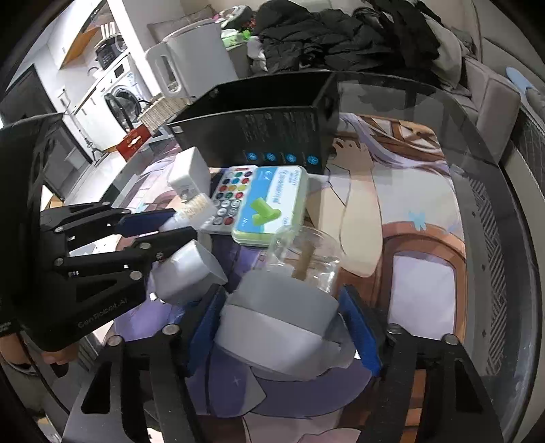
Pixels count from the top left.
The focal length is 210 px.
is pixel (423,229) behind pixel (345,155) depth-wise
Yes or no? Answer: no
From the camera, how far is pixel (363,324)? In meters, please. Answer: 0.076
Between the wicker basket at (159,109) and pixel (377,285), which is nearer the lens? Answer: pixel (377,285)
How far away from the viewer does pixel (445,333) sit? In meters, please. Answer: 0.099
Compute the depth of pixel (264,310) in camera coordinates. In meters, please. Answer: 0.083
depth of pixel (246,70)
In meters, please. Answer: 0.726
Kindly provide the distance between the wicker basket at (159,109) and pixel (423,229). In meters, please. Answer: 1.205
